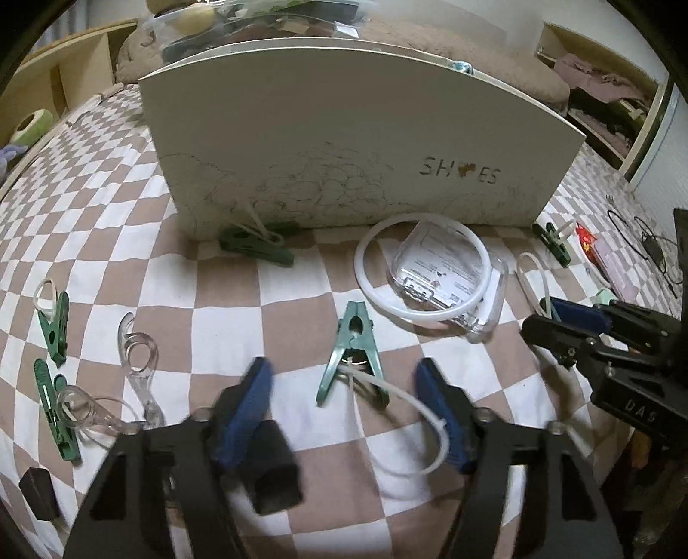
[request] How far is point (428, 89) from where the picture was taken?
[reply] 4 inches
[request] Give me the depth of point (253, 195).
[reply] 5 inches
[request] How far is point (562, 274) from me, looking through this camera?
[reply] 7 inches
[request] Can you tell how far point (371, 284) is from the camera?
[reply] 6 inches
